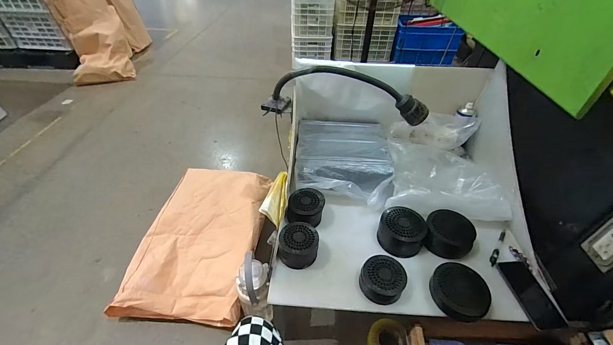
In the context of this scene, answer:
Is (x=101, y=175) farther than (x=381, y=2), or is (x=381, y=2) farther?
(x=381, y=2)

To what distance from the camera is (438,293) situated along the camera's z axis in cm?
63.0

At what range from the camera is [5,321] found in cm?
93.0

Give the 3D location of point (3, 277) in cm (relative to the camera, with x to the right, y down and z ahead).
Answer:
(-116.2, 40.3, 105.3)

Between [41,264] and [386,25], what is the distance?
257.5 cm

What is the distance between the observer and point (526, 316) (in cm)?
61.3

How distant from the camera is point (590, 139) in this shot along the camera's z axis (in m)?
0.600

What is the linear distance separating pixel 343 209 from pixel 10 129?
215.4cm

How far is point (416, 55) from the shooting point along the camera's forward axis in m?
2.223

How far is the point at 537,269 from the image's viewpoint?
0.685m

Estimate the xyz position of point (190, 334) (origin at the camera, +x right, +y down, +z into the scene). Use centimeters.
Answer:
(-38.3, 53.6, 91.0)

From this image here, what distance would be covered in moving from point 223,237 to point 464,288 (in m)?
0.838

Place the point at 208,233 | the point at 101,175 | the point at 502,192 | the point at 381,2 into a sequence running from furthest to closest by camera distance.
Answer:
1. the point at 381,2
2. the point at 101,175
3. the point at 208,233
4. the point at 502,192

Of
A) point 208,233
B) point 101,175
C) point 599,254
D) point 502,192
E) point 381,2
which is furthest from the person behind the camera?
point 381,2

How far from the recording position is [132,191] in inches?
56.24

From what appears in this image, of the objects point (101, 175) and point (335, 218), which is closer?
point (335, 218)

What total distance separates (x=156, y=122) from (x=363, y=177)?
160.4cm

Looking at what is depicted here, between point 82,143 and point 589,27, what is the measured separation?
2.219m

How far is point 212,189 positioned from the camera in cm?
125.6

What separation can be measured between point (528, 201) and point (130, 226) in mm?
1513

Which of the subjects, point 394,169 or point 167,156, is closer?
point 394,169

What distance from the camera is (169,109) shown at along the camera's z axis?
6.695ft

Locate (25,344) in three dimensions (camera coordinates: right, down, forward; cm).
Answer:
(-90.9, 55.5, 88.7)
